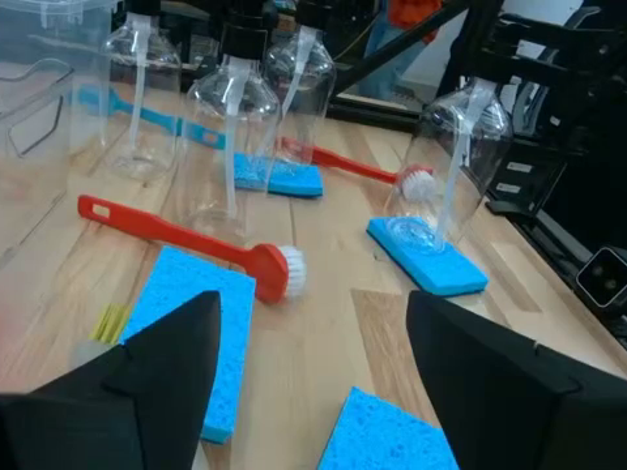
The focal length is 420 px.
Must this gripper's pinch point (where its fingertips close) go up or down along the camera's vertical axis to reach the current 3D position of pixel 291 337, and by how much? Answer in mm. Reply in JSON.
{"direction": "down", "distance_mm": 49}

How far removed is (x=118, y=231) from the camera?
329mm

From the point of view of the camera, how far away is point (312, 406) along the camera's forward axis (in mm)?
242

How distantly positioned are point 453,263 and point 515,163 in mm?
496

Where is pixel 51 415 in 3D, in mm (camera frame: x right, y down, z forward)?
(-25, 17, 38)

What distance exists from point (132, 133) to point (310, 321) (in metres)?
0.25

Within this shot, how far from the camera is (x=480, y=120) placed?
33.4 cm

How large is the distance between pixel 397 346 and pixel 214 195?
0.584 ft

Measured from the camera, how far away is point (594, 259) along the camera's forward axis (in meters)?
0.40

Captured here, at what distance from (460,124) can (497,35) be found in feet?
0.21

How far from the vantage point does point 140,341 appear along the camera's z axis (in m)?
0.07

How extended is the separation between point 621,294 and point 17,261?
18.68 inches

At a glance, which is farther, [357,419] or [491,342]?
[357,419]

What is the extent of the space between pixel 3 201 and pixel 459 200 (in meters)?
0.34

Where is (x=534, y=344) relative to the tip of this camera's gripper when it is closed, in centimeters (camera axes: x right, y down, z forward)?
(3.9, 0.0, -3.1)

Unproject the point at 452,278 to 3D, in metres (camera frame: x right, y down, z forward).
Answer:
(0.116, 0.037, 0.365)

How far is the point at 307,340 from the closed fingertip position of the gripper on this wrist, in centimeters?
18.2

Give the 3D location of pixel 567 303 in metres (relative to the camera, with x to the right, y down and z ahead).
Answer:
(0.229, 0.062, 0.400)

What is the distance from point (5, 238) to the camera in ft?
0.89

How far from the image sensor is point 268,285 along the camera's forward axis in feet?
0.97

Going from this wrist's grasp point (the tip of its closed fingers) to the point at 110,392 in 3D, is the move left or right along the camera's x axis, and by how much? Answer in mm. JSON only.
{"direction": "left", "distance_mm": 29}

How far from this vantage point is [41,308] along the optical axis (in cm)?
24.7

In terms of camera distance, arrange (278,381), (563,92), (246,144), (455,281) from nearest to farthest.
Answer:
(278,381)
(246,144)
(455,281)
(563,92)

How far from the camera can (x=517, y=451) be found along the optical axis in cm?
6.8

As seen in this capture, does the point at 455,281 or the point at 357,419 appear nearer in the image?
the point at 357,419

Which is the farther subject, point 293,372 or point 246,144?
point 246,144

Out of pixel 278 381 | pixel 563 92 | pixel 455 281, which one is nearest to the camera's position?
pixel 278 381
